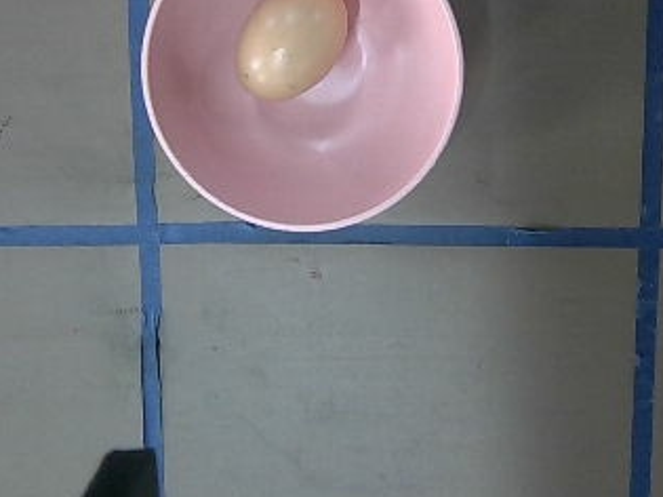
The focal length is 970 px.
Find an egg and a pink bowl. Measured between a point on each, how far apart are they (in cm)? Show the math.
Egg: pixel (293, 38), depth ≈ 42.4 cm
Pink bowl: pixel (367, 150), depth ≈ 44.3 cm
Gap across the image ≈ 5.9 cm
Depth gap = 44.3 - 42.4 = 1.9 cm
Total distance = sqrt(gap across the image^2 + depth gap^2) = sqrt(5.9^2 + 1.9^2) = 6.2 cm
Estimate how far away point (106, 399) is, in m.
0.484
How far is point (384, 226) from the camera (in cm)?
46.5
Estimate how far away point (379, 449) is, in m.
0.479
